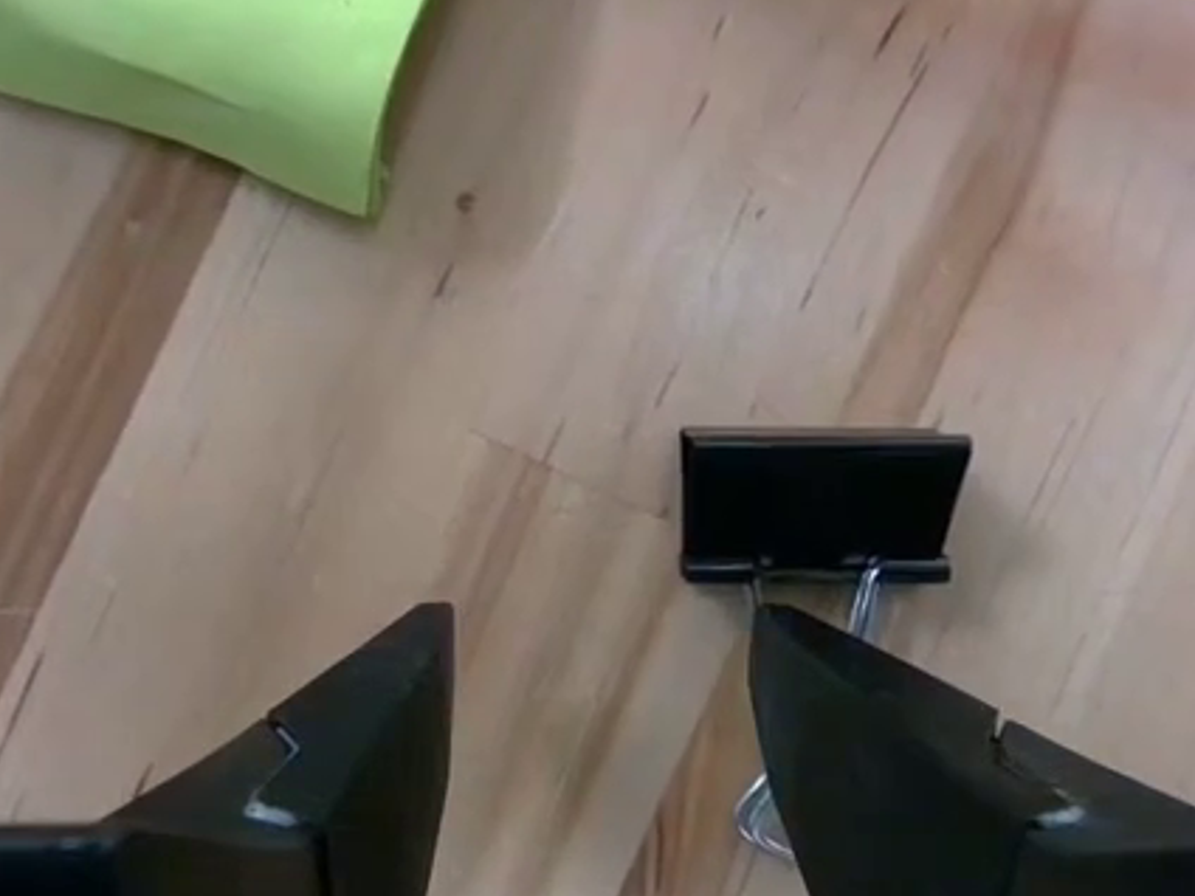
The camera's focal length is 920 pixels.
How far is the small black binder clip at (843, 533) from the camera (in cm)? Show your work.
Real size ≈ 3.2 cm
Edge pixels: (684, 530), (946, 536)
Size in the image = √((946 - 684)² + (536 - 530)²) = 262 px
Depth = focal length × real size / size in the image = 920 × 3.2 / 262 = 11.2 cm
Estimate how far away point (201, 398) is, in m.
0.12
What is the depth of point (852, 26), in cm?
12.2
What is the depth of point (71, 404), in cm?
12.6
